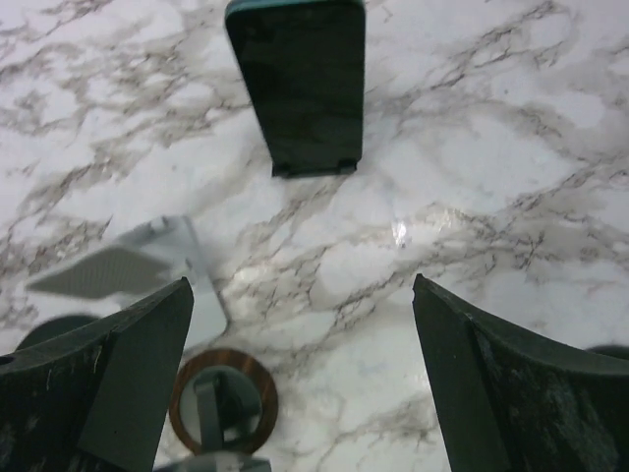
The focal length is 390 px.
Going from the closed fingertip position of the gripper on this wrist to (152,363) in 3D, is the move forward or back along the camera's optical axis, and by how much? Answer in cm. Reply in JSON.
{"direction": "back", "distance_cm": 3.4}

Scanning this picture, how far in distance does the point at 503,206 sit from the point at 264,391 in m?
0.251

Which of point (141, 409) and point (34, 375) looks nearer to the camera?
point (34, 375)

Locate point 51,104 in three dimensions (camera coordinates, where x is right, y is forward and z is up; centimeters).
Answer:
(-24.9, 35.8, 12.5)

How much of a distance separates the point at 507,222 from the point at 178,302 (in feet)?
0.914

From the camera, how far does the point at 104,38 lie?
358 millimetres

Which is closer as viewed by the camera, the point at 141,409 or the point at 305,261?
the point at 141,409

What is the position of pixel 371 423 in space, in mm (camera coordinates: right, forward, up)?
(45, 318, -153)

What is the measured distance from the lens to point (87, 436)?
8.4cm

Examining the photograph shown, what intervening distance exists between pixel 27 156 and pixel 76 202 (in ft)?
0.219

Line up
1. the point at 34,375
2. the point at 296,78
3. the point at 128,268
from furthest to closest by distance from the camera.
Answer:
the point at 128,268 > the point at 296,78 > the point at 34,375

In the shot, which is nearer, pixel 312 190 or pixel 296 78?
pixel 296 78

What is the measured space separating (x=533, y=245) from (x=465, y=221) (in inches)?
2.29

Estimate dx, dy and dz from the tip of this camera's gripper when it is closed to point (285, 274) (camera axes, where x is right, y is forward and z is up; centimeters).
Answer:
(-2.1, 18.2, -1.2)

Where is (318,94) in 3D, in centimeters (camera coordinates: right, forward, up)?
(0.1, 23.7, 8.8)

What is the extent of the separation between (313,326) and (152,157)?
208 millimetres

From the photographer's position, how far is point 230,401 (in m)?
0.313

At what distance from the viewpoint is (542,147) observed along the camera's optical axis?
32.1cm

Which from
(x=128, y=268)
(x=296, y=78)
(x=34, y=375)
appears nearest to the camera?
(x=34, y=375)

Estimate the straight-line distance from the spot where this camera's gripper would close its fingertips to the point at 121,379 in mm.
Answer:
70

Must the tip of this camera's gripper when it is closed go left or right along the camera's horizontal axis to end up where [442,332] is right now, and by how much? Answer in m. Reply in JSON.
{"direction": "right", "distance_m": 0.043}

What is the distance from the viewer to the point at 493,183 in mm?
322

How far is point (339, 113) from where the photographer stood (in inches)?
10.06

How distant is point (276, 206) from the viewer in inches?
13.19

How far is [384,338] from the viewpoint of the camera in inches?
12.64

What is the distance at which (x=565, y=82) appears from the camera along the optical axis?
0.323 metres

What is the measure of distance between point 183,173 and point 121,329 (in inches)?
10.52
